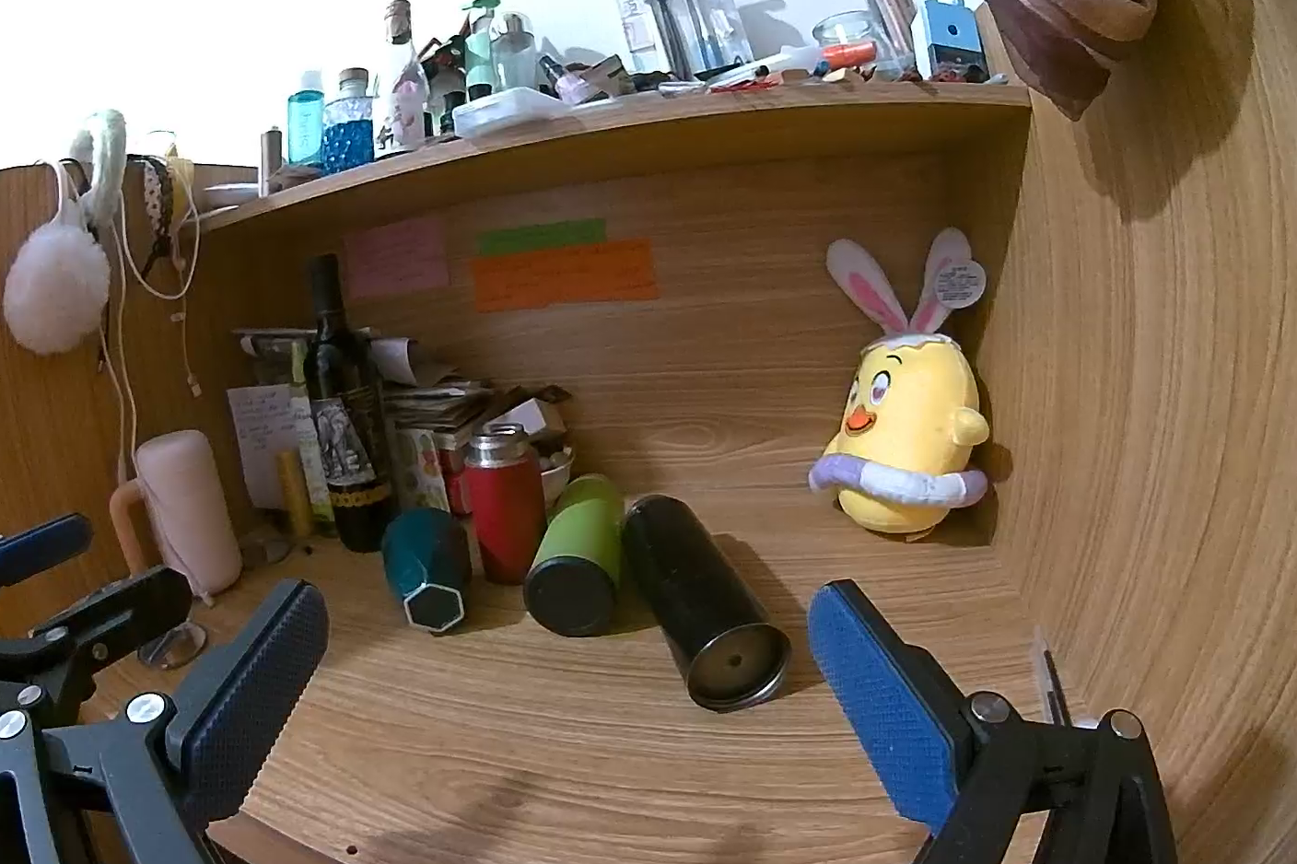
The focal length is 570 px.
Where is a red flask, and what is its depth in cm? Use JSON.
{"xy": [501, 506], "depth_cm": 44.6}
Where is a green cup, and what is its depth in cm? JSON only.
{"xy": [578, 555], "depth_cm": 37.6}
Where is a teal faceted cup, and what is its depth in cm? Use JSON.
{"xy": [425, 565], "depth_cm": 39.8}
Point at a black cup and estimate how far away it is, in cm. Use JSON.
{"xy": [703, 602], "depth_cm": 31.0}
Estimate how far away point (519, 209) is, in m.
0.60
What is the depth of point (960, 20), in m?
0.28
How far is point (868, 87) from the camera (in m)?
0.28
